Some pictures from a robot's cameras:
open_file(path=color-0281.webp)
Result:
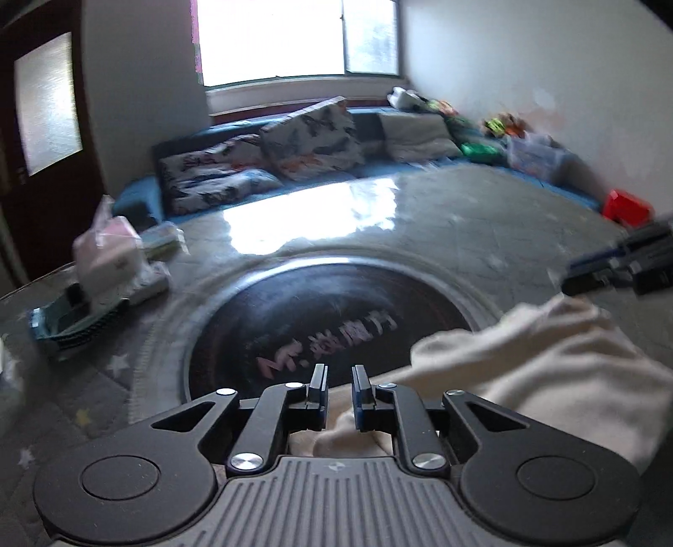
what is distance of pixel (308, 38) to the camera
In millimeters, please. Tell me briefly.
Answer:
The distance between the lens and pixel (308, 38) is 2137 mm.
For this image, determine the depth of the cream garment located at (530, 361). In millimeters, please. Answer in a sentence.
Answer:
The range from the camera to the cream garment located at (530, 361) is 184 mm.
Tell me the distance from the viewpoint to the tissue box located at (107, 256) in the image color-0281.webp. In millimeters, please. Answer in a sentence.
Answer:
The range from the camera to the tissue box located at (107, 256) in the image color-0281.webp is 270 mm.
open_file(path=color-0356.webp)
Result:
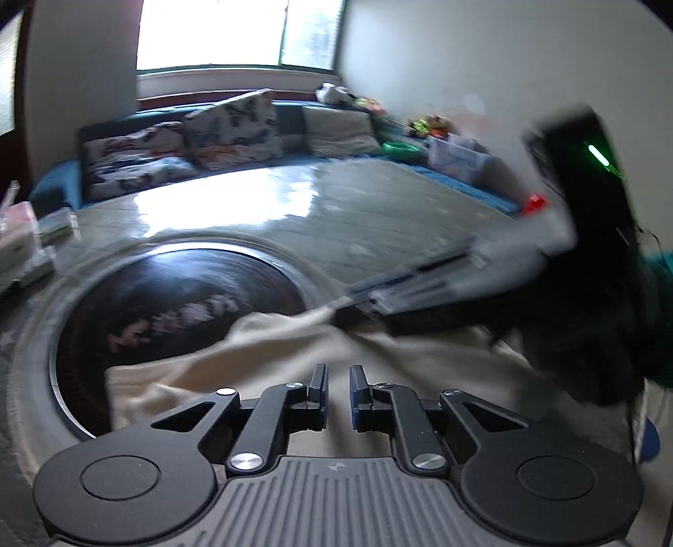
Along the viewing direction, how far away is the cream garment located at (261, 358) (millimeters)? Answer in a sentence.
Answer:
The cream garment located at (261, 358) appears at a camera distance of 182 mm.
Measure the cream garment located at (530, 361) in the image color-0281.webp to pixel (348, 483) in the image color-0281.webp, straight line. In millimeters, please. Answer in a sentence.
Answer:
In the real scene, the cream garment located at (530, 361) in the image color-0281.webp and pixel (348, 483) in the image color-0281.webp are separated by 186 mm, point to point.
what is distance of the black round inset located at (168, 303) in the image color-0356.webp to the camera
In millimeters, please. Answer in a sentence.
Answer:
The range from the camera to the black round inset located at (168, 303) in the image color-0356.webp is 236 mm.
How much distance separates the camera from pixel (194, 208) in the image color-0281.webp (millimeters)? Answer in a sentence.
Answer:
The image puts pixel (194, 208) in the image color-0281.webp at a depth of 1378 mm.
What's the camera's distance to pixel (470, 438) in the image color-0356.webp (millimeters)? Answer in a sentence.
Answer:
The depth of pixel (470, 438) in the image color-0356.webp is 66 mm.
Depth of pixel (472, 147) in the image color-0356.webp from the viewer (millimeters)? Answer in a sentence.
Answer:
The estimated depth of pixel (472, 147) in the image color-0356.webp from the camera is 1859 mm.
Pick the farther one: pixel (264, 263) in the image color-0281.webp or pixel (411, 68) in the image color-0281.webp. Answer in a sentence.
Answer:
Looking at pixel (264, 263) in the image color-0281.webp and pixel (411, 68) in the image color-0281.webp, the one further back is pixel (411, 68) in the image color-0281.webp.
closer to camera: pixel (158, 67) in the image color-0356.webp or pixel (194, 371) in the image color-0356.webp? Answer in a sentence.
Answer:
Depth-wise, of pixel (158, 67) in the image color-0356.webp and pixel (194, 371) in the image color-0356.webp, the nearer is pixel (194, 371) in the image color-0356.webp.
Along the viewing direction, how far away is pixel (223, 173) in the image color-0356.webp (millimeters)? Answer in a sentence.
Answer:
The distance between the lens and pixel (223, 173) in the image color-0356.webp is 1529 mm.
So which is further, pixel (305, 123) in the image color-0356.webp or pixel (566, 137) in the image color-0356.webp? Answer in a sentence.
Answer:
Of the pair pixel (305, 123) in the image color-0356.webp and pixel (566, 137) in the image color-0356.webp, the one farther out is pixel (305, 123) in the image color-0356.webp.
